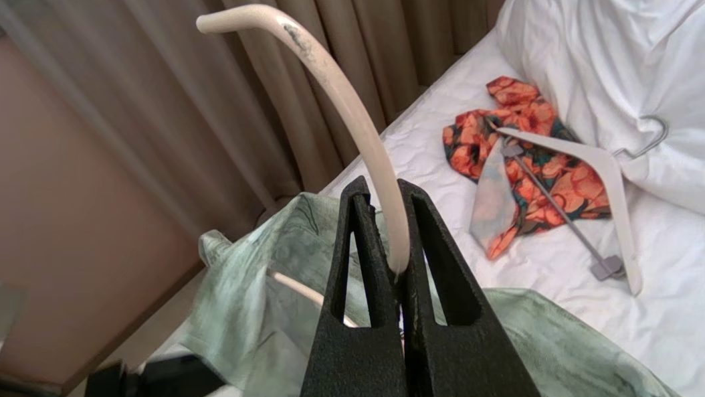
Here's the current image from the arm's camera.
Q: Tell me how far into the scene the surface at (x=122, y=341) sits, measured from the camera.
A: 5.6ft.
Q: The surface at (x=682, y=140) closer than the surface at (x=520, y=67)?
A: Yes.
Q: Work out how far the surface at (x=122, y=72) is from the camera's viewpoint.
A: 4.4ft.
